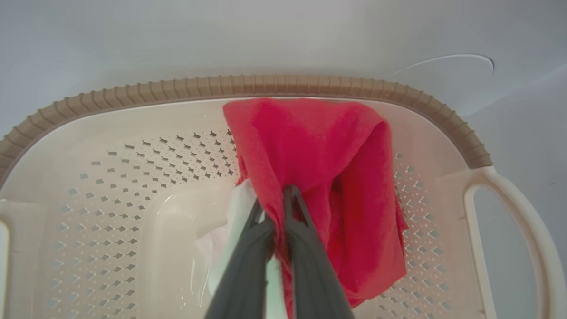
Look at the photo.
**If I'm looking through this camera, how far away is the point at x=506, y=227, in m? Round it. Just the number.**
0.31

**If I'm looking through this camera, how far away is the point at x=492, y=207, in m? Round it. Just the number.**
0.31

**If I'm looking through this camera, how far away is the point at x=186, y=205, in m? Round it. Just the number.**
0.26

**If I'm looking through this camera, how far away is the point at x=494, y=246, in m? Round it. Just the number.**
0.30

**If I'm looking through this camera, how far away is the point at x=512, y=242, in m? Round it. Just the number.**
0.31

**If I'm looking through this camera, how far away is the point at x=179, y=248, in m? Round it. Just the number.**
0.25

